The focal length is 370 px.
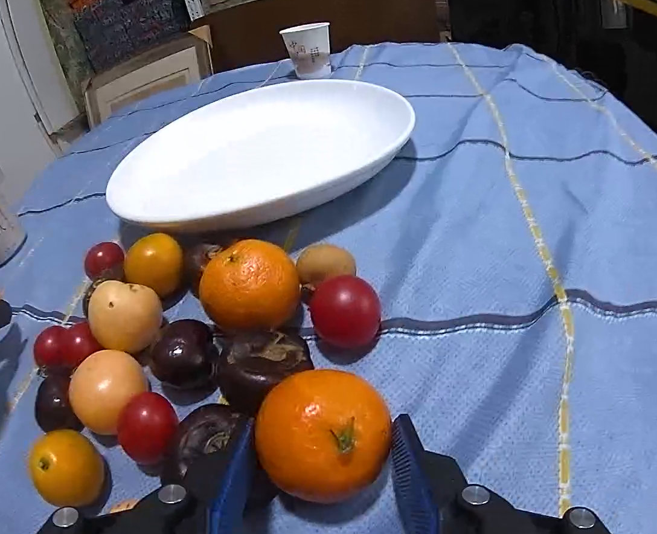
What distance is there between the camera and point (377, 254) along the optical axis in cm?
20.4

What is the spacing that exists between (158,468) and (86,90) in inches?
70.24

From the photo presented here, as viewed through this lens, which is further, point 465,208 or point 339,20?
point 339,20

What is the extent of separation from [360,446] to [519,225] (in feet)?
0.560

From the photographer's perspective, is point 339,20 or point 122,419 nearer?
point 122,419

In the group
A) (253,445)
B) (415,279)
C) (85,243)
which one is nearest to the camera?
(253,445)

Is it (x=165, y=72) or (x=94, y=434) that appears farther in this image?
(x=165, y=72)

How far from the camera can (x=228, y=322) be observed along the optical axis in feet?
0.518

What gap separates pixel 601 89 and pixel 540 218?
35.3 cm

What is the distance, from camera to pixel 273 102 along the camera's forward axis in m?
0.374

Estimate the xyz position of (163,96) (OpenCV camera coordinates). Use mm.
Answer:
(-330, -363, 654)

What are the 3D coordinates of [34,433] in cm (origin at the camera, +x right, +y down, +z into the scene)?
(-17.4, 8.8, 15.0)

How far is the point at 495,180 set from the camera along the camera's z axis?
9.40 inches

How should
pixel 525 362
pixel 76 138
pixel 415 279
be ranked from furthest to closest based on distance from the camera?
pixel 76 138 > pixel 415 279 > pixel 525 362

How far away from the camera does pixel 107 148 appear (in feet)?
1.612

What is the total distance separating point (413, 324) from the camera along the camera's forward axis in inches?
6.49

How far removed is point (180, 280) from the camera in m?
0.205

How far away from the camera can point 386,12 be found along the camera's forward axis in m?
1.085

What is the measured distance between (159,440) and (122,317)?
0.067m

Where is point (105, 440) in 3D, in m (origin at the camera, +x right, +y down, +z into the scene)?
(-0.111, 0.080, 0.144)

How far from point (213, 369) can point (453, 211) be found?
6.36 inches

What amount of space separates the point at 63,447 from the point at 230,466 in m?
0.092

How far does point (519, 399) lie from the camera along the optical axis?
124mm
